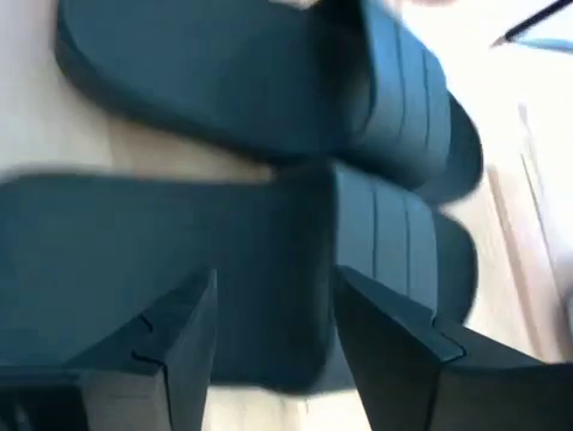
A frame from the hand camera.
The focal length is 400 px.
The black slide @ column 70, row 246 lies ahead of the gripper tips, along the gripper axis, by 3cm.
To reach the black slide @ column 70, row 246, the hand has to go left.
